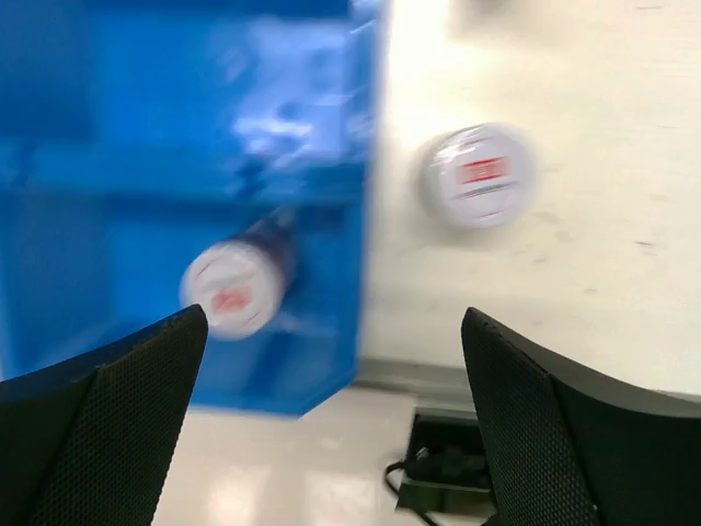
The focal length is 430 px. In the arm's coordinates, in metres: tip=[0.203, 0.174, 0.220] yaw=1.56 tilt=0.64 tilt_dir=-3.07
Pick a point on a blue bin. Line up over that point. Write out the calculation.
Blue bin: at (164, 123)
Where the gripper would land: (356, 238)
Offset right in the image ~ -0.155 m
Offset up in the image ~ 0.081 m
Image right, in the arm's axes = (cos(yaw), sin(yaw)) = (cos(1.56), sin(1.56)) = (0.011, 1.000)
Image up, in the arm's axes = (-sin(yaw), cos(yaw)) = (-1.000, 0.011)
Move = offset right * image right + offset up * image up = -0.155 * (0.011, 1.000) + 0.081 * (-1.000, 0.011) = (-0.083, -0.154) m
Target = tip + move = (0.203, 0.174) + (-0.083, -0.154) = (0.120, 0.020) m
Distance to move = sqrt((-0.083)**2 + (-0.154)**2) = 0.175 m
Lined up before moving (within 0.02 m)? 0.175 >= 0.02, so no
